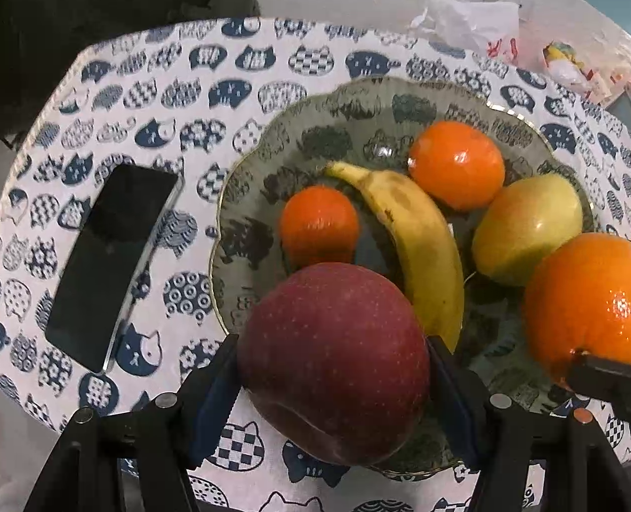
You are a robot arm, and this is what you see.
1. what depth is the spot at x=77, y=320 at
about 174 mm
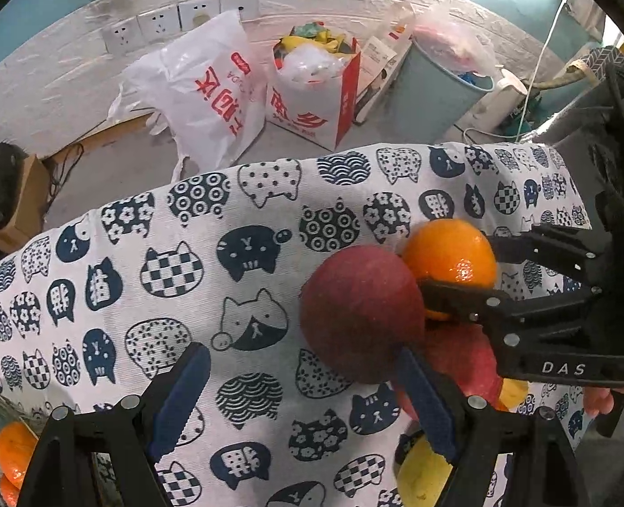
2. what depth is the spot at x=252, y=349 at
about 158 mm
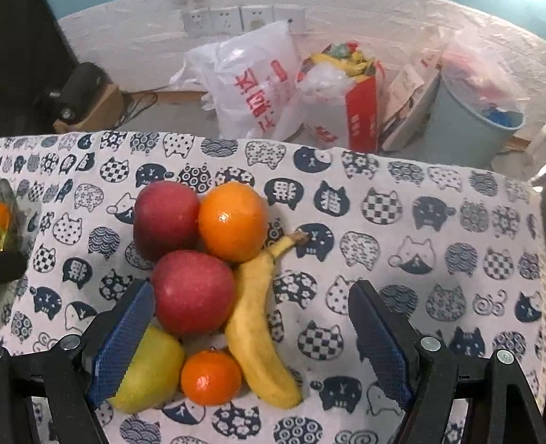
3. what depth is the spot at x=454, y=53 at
about 472 mm
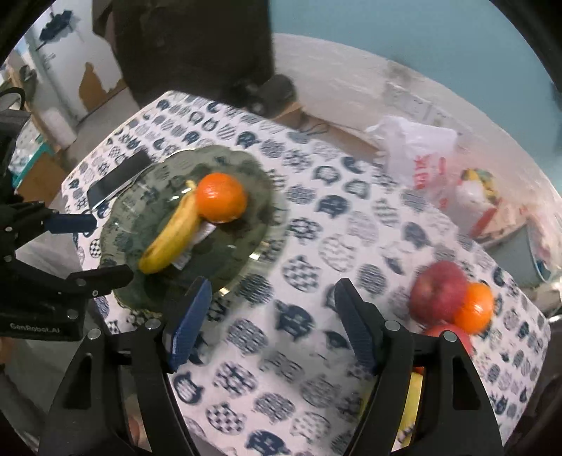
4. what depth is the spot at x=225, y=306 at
about 218 mm
